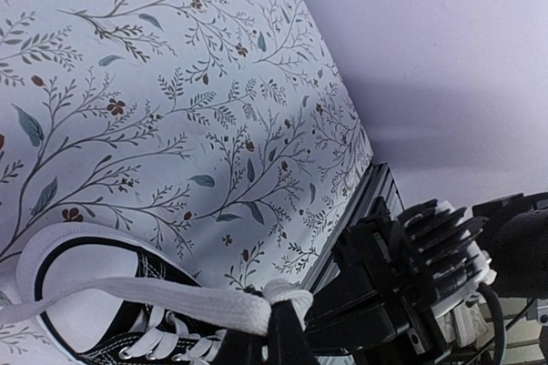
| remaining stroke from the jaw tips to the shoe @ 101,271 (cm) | 3.3 |
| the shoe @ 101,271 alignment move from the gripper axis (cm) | left 8.5 and down 3.3 |
